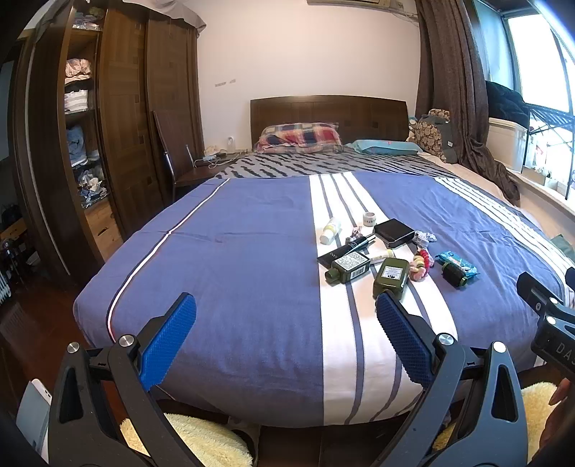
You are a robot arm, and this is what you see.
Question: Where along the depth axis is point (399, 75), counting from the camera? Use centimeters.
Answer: roughly 156.3cm

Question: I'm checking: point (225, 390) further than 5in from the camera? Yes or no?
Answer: yes

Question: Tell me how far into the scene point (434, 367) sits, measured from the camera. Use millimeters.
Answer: roughly 51mm

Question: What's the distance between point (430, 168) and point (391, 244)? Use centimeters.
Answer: roughly 109.2cm

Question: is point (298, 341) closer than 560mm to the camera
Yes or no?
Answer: yes

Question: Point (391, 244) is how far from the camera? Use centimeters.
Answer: roughly 43.1cm

